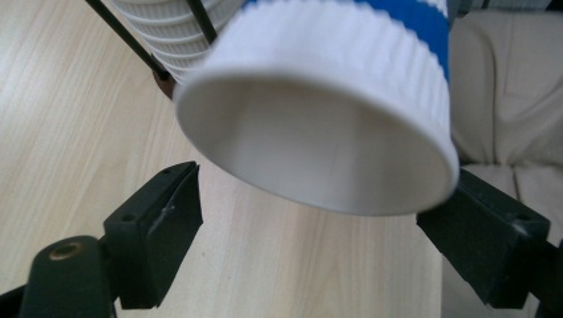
- Point [154, 36] — depth?
- 162 mm.
- What distance is point [169, 280] from the camera at?
- 76 mm.
- How far into the scene is point [108, 190], counting from the camera?
- 219 mm.
- I'd like to know the distance between point [263, 285] and point [169, 280].
- 131 mm.
- distance camera point [401, 229]
- 198 mm.
- How far does the camera sit from point [275, 273]?
- 196 mm.
- At what distance from the camera does point [263, 285] appear?
- 195 mm.
